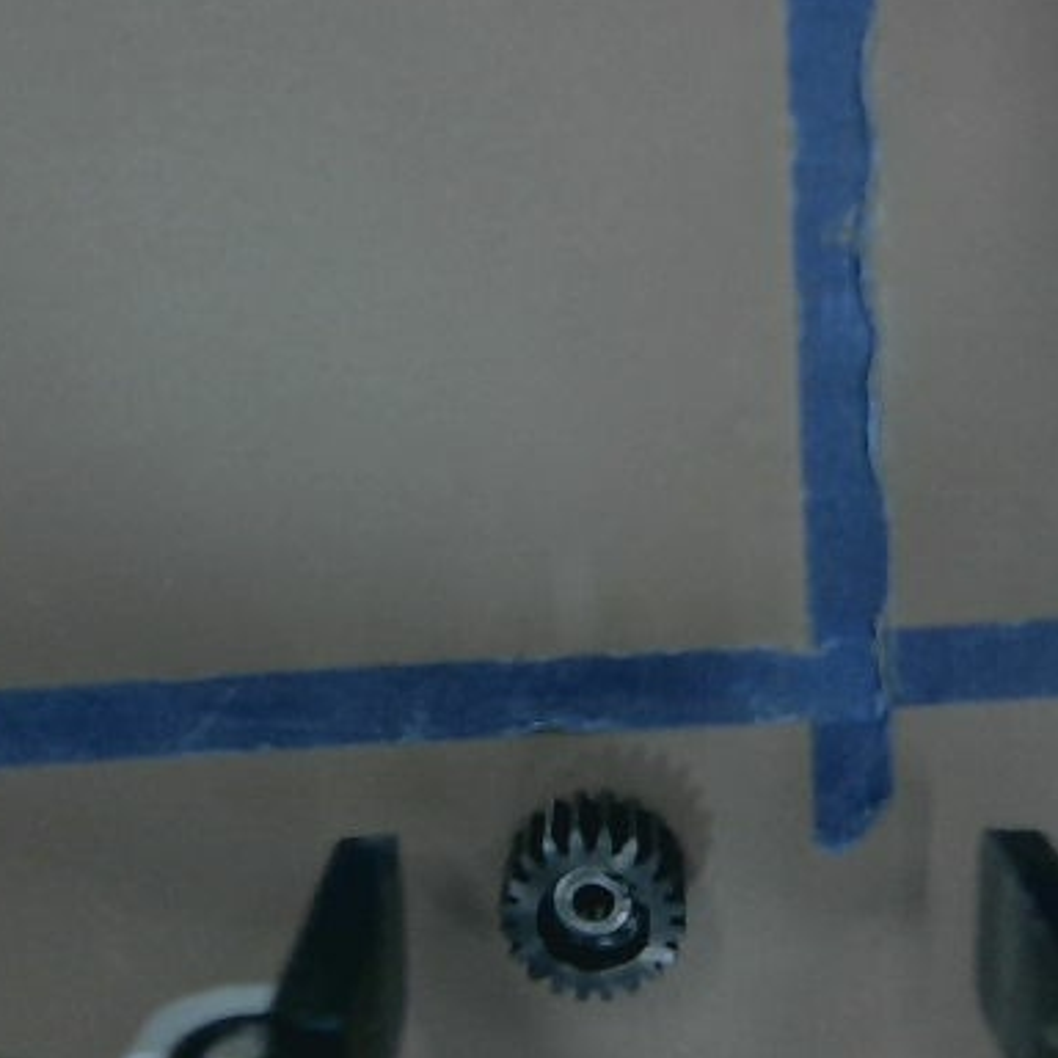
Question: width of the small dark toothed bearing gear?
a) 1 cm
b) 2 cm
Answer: b)

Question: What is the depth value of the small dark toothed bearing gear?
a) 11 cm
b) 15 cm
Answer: b)

